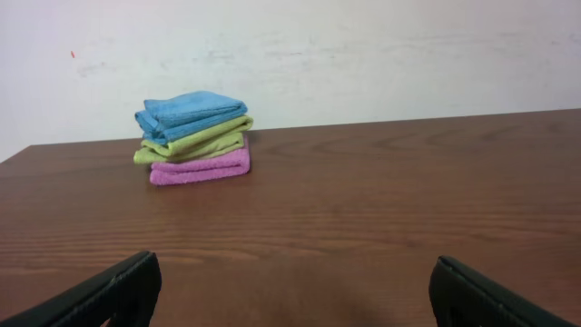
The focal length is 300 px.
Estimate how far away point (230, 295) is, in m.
0.284
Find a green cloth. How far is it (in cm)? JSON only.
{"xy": [219, 140], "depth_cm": 48.3}
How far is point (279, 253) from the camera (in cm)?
32.6
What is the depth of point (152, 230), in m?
0.374
